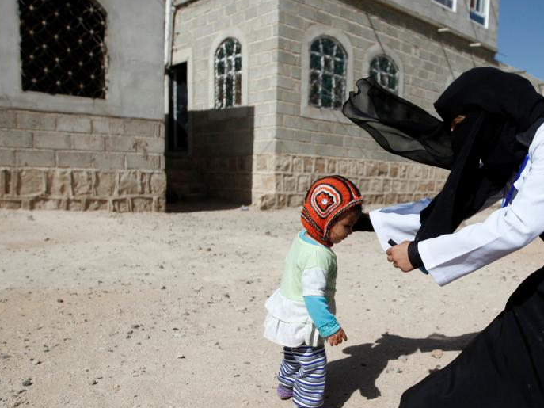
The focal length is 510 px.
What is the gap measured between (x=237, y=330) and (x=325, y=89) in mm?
8596

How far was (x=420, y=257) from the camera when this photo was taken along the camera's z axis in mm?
2057

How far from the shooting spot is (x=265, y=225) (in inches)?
339

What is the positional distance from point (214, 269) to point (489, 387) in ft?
12.1

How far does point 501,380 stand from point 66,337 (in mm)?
2774

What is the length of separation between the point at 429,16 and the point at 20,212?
1122cm

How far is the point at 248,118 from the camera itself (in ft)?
36.5

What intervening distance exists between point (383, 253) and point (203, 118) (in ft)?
23.9

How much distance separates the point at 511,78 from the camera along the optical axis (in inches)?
81.1

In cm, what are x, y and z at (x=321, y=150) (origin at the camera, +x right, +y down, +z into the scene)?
(112, -116, 1123)

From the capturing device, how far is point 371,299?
4.52 meters

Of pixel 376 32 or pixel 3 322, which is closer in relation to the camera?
pixel 3 322

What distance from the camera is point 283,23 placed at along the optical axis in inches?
416

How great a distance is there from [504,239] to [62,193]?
7.46 m

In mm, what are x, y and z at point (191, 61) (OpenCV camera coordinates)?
(-1931, -3511, 13160)

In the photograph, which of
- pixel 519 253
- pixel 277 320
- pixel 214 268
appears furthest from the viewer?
pixel 519 253

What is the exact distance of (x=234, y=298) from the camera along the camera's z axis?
4431 millimetres

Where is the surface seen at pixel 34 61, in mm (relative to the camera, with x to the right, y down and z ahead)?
(-3421, -2063, 8041)

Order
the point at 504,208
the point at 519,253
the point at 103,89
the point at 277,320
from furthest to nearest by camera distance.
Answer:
the point at 103,89, the point at 519,253, the point at 277,320, the point at 504,208

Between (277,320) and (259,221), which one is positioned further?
(259,221)

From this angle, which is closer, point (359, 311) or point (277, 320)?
point (277, 320)

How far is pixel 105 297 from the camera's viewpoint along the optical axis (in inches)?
171

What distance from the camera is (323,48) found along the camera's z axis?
11308 millimetres
